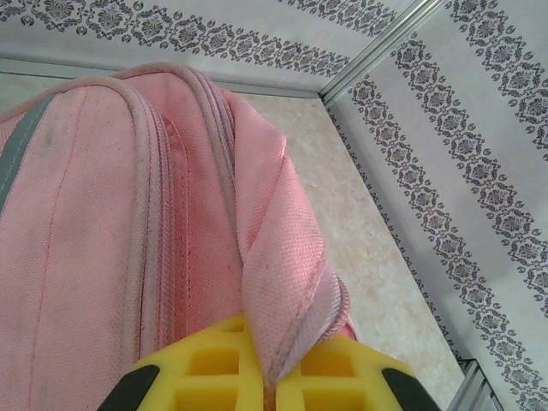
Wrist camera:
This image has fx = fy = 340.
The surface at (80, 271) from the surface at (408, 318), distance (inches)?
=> 26.8 in
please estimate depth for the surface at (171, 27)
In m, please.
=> 0.502 m
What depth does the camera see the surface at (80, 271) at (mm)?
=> 120 mm
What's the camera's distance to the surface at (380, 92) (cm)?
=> 80.9 cm
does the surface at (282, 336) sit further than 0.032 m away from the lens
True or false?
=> True
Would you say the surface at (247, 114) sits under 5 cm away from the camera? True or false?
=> False
